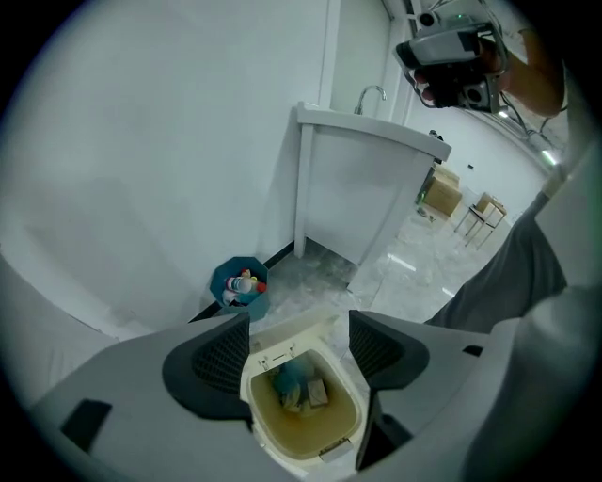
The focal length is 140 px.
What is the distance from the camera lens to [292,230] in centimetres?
85.4

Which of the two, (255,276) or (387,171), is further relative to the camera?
(255,276)

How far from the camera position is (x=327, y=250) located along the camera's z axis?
1023mm

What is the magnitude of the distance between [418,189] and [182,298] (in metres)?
0.920

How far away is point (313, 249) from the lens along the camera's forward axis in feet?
3.361

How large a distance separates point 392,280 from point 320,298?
0.536 meters

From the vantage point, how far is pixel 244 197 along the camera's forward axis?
0.477 meters

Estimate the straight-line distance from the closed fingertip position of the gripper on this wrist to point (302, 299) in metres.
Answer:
0.707

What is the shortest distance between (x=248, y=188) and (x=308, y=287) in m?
0.620

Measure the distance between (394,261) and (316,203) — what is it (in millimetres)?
805

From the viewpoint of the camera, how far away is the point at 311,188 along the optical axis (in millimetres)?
618

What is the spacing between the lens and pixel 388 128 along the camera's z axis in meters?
0.294

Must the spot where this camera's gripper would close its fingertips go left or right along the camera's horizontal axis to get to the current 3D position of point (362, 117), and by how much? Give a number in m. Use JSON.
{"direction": "right", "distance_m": 0.177}

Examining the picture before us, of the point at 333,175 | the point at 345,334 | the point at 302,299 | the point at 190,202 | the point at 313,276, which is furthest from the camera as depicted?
the point at 313,276

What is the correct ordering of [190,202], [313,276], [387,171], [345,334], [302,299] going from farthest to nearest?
[313,276]
[302,299]
[345,334]
[387,171]
[190,202]

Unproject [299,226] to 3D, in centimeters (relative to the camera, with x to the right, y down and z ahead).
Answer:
(0.1, -9.2, 78.1)

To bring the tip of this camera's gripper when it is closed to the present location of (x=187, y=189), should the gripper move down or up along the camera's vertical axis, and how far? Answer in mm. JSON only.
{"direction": "up", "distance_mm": 199}

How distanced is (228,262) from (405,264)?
1215 millimetres

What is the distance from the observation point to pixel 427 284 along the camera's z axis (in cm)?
82.1

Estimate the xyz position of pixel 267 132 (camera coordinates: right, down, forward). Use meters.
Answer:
(-0.107, -0.374, 0.400)

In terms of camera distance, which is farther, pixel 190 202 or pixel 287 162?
pixel 287 162

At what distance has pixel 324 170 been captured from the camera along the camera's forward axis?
0.527 meters

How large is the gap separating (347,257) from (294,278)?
0.344 meters

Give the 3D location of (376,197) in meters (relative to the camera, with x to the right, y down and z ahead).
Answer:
(0.277, -0.164, 0.457)

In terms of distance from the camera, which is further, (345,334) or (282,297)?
(282,297)

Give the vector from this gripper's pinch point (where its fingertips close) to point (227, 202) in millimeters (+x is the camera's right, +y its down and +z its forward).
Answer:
(-250, -188, 325)

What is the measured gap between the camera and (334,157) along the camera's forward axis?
0.469 metres
